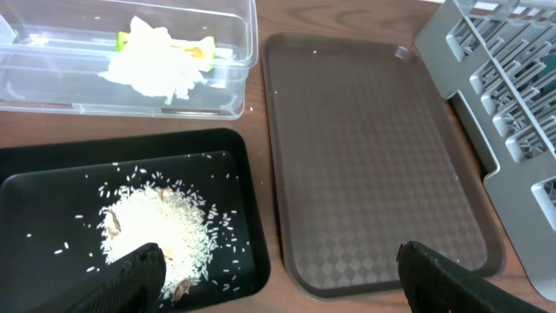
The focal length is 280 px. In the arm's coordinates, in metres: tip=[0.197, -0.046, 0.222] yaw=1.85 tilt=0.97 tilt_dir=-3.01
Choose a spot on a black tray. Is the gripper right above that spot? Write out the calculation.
Black tray: pixel (49, 192)
Where the gripper would land: (231, 293)
Offset right in the picture ≈ -0.203 m
Offset up in the picture ≈ 0.093 m
Picture right, in the arm's axes = (cos(yaw), sin(yaw)) = (cos(1.85), sin(1.85)) = (-0.276, 0.961)
Picture up, in the arm's axes = (-sin(yaw), cos(yaw)) = (-0.961, -0.276)
Move = offset right · picture right + offset up · picture up = -0.203 · (-0.276, 0.961) + 0.093 · (-0.961, -0.276) = (-0.033, -0.221) m
Goal = tip + move = (0.197, -0.046) + (-0.033, -0.221) = (0.164, -0.267) m
Distance to move = √((-0.033)² + (-0.221)²) = 0.223 m
Lined up (within 0.02 m)? 0.223 ≥ 0.02, so no
